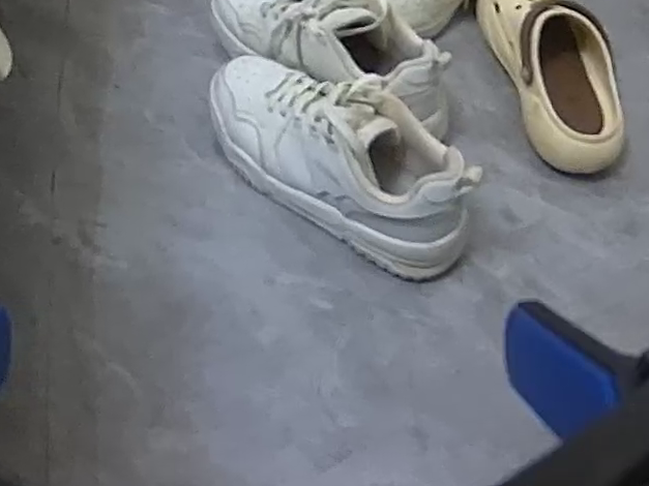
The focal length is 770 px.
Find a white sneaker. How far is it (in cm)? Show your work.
Location: (342, 154)
Edges: (305, 217), (385, 89)
Size in the image = √((385 − 305)² + (217 − 89)²) = 151 px
True size ≈ 13.2 cm
Depth = focal length × true size ÷ size in the image = 770 × 13.2 ÷ 151 = 67.3 cm
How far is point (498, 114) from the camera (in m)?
0.774
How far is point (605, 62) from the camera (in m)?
0.732
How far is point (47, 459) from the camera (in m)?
0.557
